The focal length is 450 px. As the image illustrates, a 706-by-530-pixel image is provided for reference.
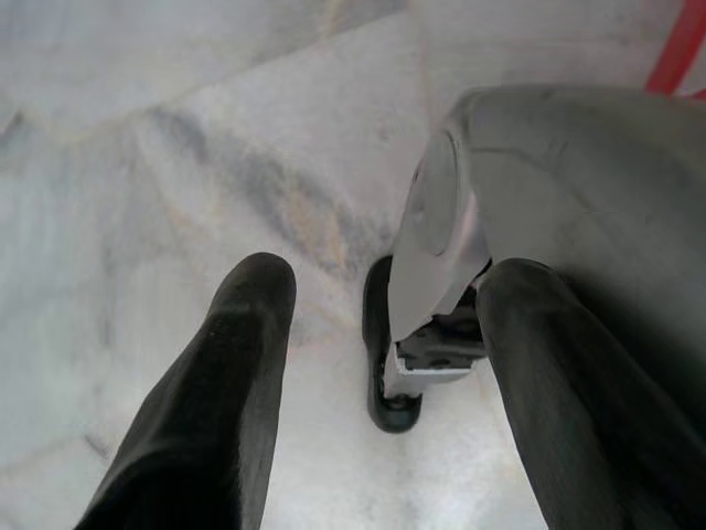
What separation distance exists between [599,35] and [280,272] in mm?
612

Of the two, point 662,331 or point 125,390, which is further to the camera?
point 125,390

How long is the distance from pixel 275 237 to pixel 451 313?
0.333m

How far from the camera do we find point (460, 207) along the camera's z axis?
19.7cm

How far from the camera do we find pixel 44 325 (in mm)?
542

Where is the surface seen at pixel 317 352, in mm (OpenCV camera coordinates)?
(-50, 106, 553)

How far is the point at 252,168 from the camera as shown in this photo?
1.786ft

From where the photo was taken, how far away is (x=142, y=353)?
54.3 centimetres

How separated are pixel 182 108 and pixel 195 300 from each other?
0.234 meters

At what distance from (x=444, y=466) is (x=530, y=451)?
1.753ft

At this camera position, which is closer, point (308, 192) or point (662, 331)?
point (662, 331)

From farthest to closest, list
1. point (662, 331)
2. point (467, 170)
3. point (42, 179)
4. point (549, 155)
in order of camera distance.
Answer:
point (42, 179) > point (467, 170) > point (549, 155) > point (662, 331)

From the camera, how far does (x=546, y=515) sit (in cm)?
7.2

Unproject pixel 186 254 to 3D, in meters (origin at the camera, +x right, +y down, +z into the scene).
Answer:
(-0.208, -0.015, 0.545)

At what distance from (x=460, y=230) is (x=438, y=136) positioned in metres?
0.058

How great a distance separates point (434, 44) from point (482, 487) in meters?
0.548

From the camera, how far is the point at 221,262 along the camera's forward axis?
545 mm

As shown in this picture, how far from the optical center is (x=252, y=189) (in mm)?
545

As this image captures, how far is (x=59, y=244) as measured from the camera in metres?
0.542

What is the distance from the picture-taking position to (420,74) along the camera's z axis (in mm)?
540

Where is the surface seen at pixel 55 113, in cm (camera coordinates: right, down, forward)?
(-36.7, -18.7, 53.9)

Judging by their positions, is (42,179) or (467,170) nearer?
(467,170)

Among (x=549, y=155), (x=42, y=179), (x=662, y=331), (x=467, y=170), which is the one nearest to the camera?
(x=662, y=331)
